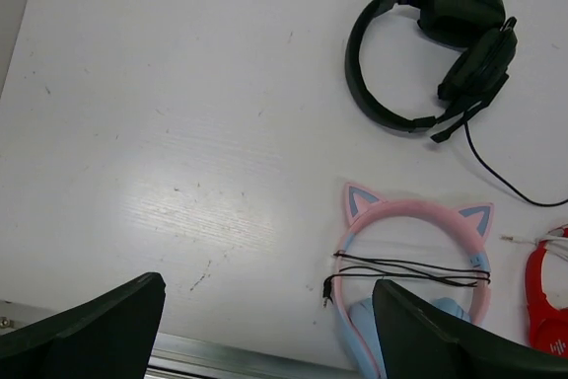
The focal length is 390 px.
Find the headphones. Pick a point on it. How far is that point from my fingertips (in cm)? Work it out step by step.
Where the fingertips would meet: pixel (266, 283), depth ≈ 14.9 cm
Headphones: pixel (473, 25), depth ≈ 42.6 cm
Forward = object depth - fingertip depth = 42.6 - 14.9 = 27.7 cm
Right of the fingertips ≈ 22.0 cm
Down from the fingertips ≈ -25.6 cm
Total distance = √(forward² + right² + down²) = √(27.7² + 22.0² + (-25.6)²) = 43.7 cm
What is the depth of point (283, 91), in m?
0.46
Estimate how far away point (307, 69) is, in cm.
46.0
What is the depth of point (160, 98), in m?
0.45
